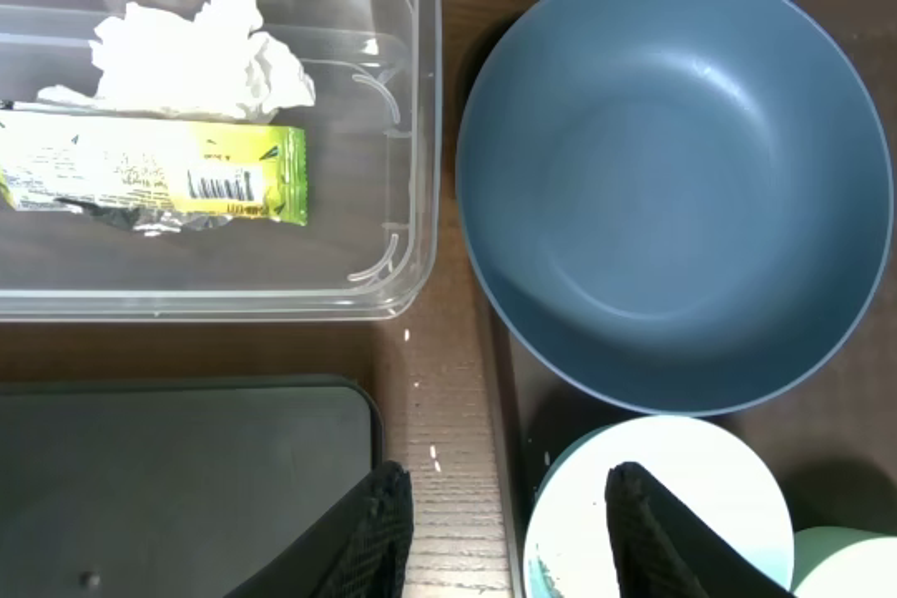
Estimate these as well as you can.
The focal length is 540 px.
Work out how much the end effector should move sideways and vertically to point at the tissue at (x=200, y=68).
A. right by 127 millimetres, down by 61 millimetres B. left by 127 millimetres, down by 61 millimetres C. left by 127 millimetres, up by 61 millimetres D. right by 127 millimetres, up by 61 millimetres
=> C
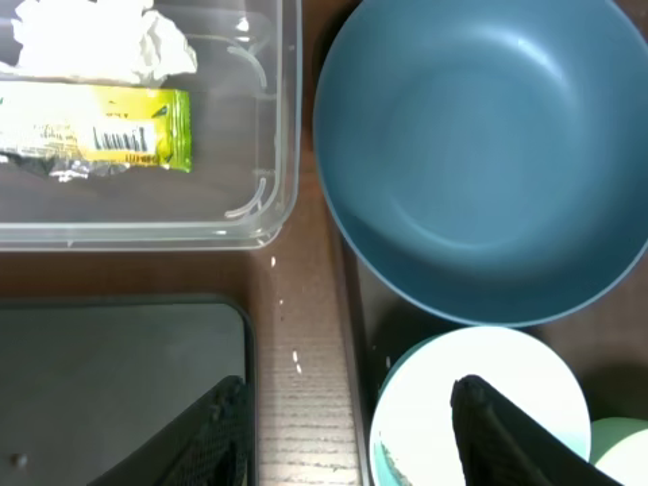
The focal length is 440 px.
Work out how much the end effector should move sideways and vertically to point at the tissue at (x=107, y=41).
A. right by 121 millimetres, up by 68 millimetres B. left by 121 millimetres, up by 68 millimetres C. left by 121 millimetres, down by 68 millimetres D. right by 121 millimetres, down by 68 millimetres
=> B
